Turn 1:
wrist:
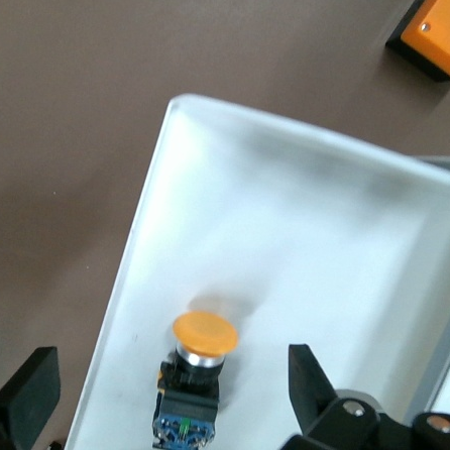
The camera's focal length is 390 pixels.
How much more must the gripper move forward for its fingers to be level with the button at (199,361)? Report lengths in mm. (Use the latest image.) 50
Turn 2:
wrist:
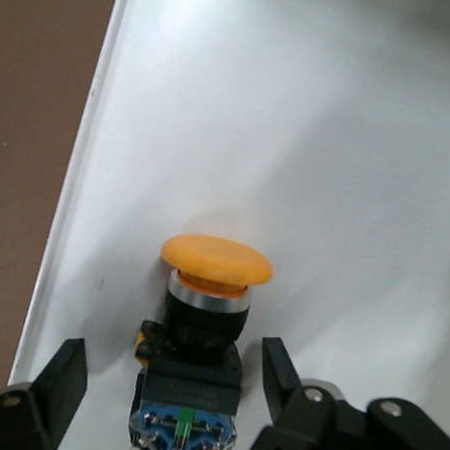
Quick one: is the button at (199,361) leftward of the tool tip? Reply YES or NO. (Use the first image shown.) NO
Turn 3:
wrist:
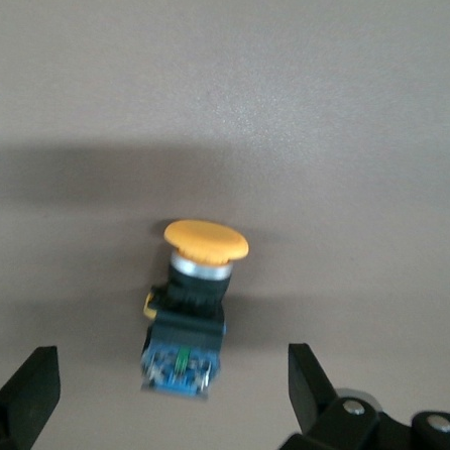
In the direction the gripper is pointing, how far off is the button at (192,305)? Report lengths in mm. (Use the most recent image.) 16
